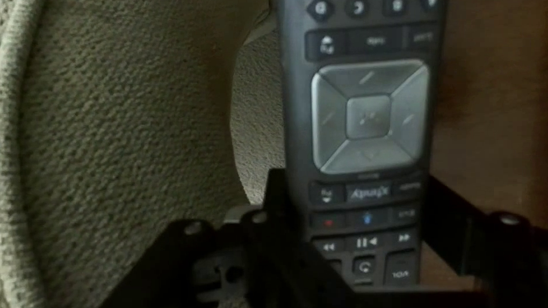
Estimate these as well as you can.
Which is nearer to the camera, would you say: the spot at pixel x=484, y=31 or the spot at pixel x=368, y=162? spot at pixel x=368, y=162
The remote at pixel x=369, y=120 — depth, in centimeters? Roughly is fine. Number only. 13
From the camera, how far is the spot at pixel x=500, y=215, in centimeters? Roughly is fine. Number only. 13
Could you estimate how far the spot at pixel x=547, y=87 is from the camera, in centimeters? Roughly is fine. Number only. 17
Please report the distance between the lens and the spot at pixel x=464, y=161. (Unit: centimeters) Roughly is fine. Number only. 19
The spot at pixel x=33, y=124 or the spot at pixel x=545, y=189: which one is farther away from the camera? spot at pixel x=545, y=189
